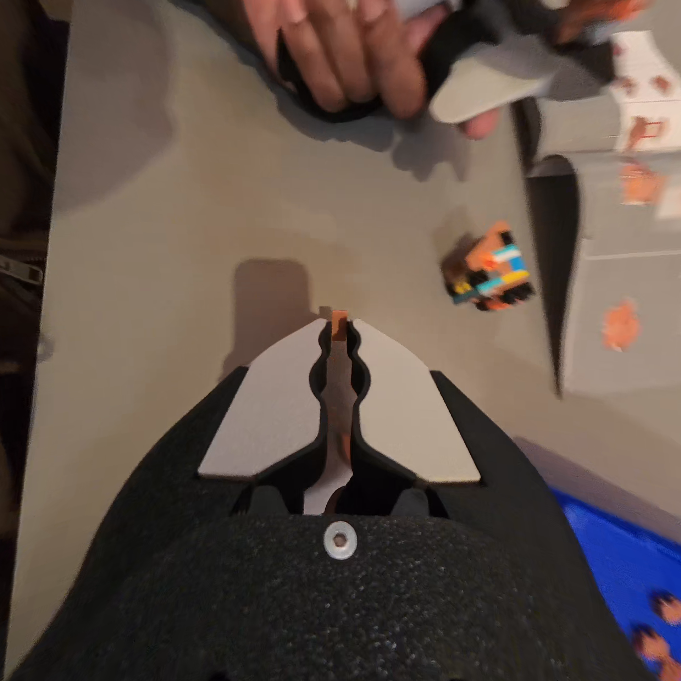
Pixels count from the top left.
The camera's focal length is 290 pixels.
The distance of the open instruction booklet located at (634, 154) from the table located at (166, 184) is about 30.3 centimetres.
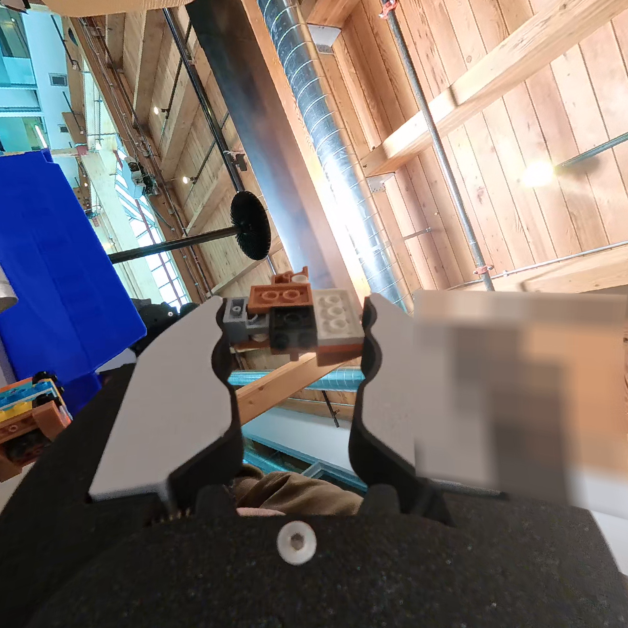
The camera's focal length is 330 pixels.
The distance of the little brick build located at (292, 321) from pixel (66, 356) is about 26.0 centimetres.
